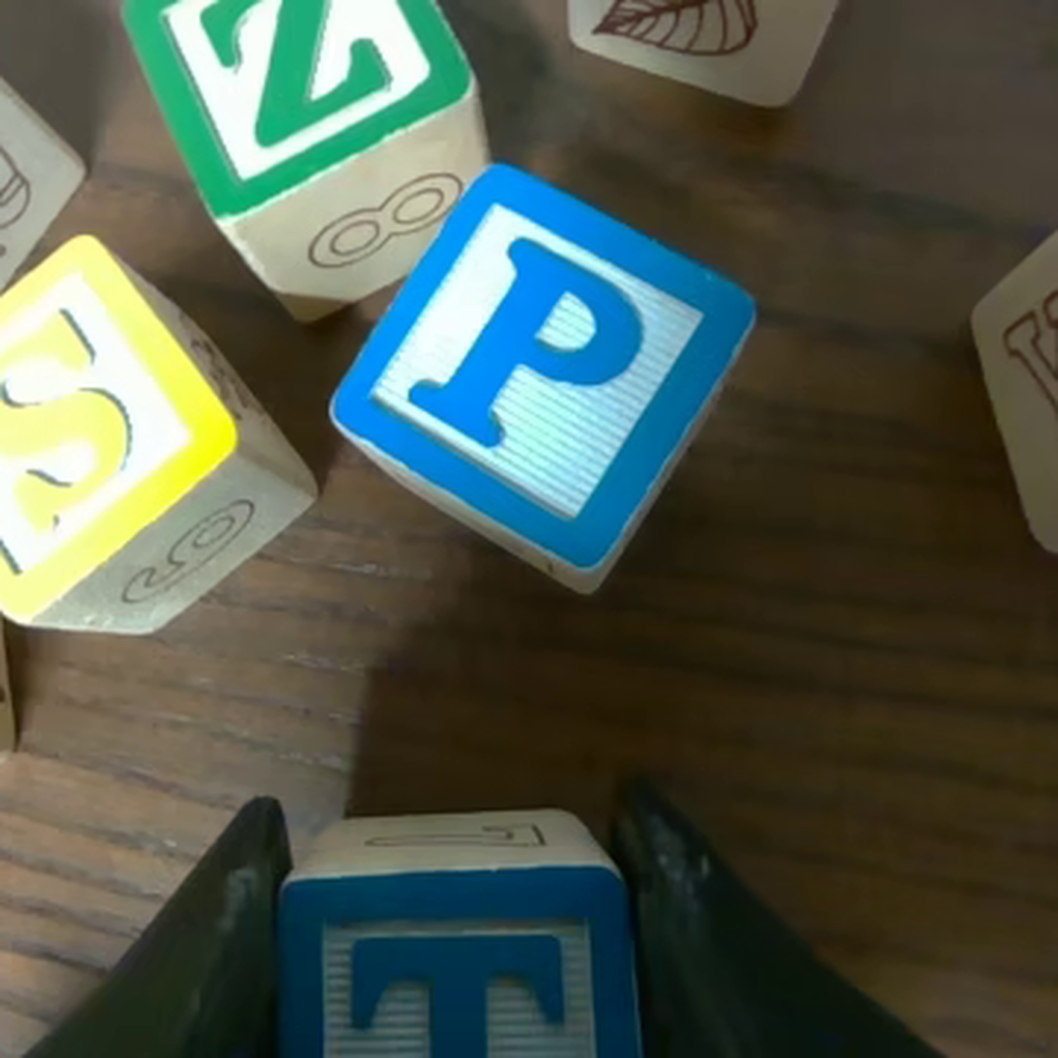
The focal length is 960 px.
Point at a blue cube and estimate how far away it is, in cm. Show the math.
Location: (456, 956)
Opposite edges: (280, 934), (630, 934)
Apparent size = 630 - 280 = 350 px
Real size ≈ 2.8 cm
Distance = focal length * real size / apparent size = 960 * 2.8 / 350 = 7.7 cm
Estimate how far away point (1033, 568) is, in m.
0.11
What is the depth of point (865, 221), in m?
0.11
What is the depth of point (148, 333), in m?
0.09
